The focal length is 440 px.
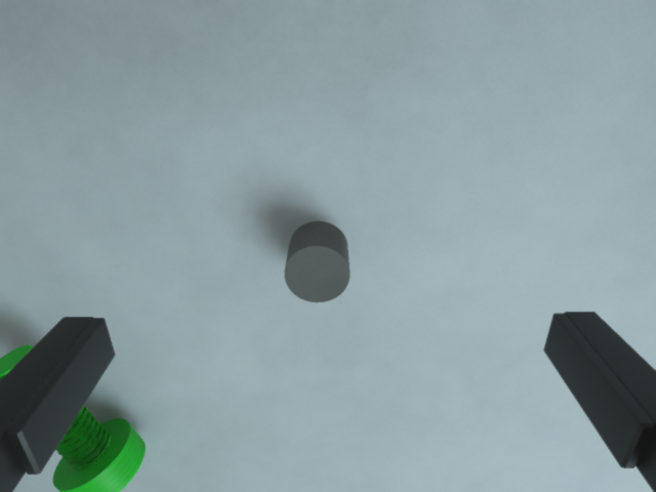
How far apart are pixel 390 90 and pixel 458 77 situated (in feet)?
0.078

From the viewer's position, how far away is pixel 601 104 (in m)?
0.154

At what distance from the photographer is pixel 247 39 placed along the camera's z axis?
14.6cm

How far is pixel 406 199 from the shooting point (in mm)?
171

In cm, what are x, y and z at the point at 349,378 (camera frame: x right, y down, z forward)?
(1.0, 6.4, 21.3)

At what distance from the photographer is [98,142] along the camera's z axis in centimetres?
16.2

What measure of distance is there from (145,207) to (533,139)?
0.150m

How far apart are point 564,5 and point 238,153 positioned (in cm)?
11.9

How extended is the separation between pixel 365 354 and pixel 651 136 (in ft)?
0.468

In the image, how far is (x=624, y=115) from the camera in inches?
6.14

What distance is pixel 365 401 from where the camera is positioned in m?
0.220

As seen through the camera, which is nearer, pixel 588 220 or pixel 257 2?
pixel 257 2

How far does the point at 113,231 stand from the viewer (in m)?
0.178

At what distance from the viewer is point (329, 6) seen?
0.463 feet

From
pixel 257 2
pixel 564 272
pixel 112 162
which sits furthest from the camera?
pixel 564 272

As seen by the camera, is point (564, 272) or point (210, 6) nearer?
point (210, 6)

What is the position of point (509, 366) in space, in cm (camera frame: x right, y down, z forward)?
(8.7, 5.7, 20.9)
